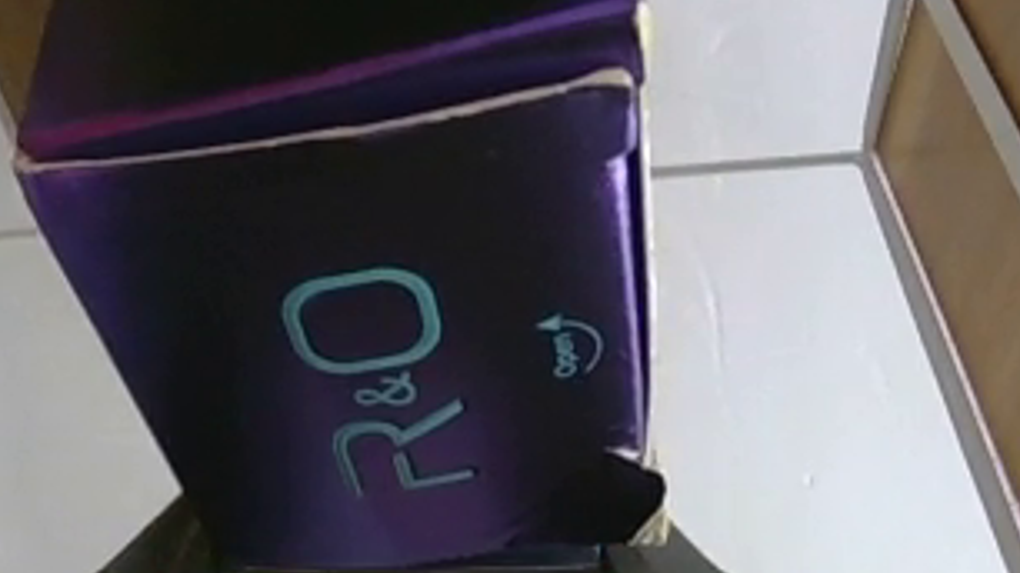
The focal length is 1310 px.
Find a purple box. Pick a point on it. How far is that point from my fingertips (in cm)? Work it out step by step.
Where the fingertips would meet: pixel (415, 498), depth ≈ 14.9 cm
Purple box: pixel (331, 128), depth ≈ 7.9 cm
Forward = object depth - fingertip depth = 7.9 - 14.9 = -7.0 cm
Right of the fingertips ≈ -0.4 cm
Down from the fingertips ≈ -3.1 cm
Total distance = √(forward² + right² + down²) = √((-7.0)² + (-0.4)² + (-3.1)²) = 7.7 cm
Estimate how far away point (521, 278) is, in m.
0.088
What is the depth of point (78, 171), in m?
0.080
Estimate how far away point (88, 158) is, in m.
0.080
